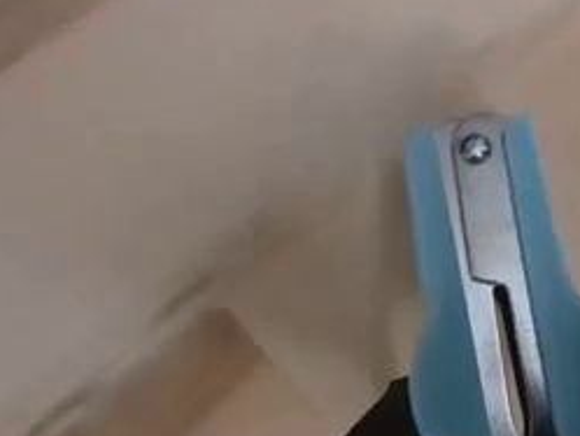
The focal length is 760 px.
Please determine how far apart the small blue-and-silver staple remover near column 497, row 304 and the spot at pixel column 31, row 113 are. In cm, please. Roughly is fine.
Answer: 7 cm
Please determine how far apart the spot at pixel column 210, row 329 and the spot at pixel column 443, row 306 are. In cm, please. Roughly is fine.
Answer: 3 cm
Please determine how far apart the spot at pixel column 101, row 430 and the spot at pixel column 329, row 52 are. In cm, please. Roughly is fine.
Answer: 6 cm
Please determine how far apart the spot at pixel column 362, row 374 and the spot at pixel column 296, row 99 are. In cm, please. Roughly is fine.
Answer: 4 cm
Please tell me the depth of the spot at pixel column 296, row 99 as seen from the camera. In cm, please. Roughly is fine.
Answer: 12 cm
The small blue-and-silver staple remover near column 497, row 304 is how far from the camera, in cm? Roughly is fine.
Answer: 10 cm
Along the viewing direction, how far away is the spot at pixel column 31, row 113, in cm? Roughly is fine.
Answer: 11 cm
I'm checking: the spot at pixel column 101, row 430 further than 20 cm from the camera? Return a boolean.
Answer: false
